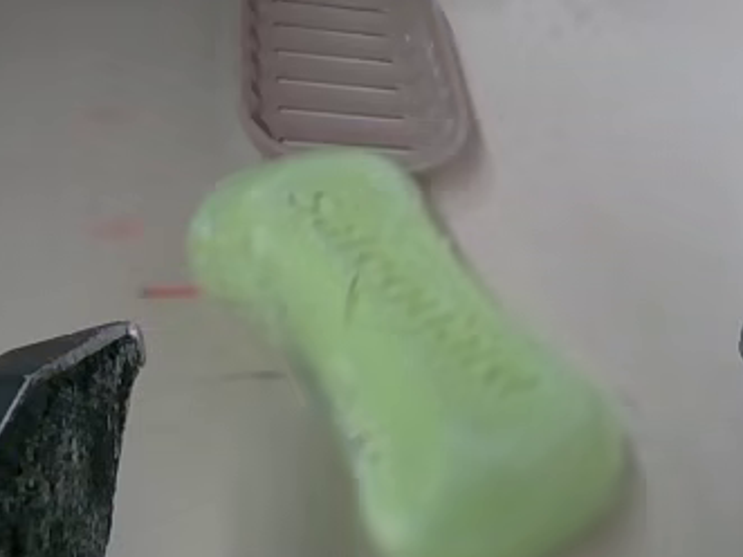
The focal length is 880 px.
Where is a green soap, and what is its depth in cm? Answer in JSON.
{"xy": [481, 443], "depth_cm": 14.0}
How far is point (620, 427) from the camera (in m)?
0.179
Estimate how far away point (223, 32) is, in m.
0.238
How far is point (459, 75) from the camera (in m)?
0.241
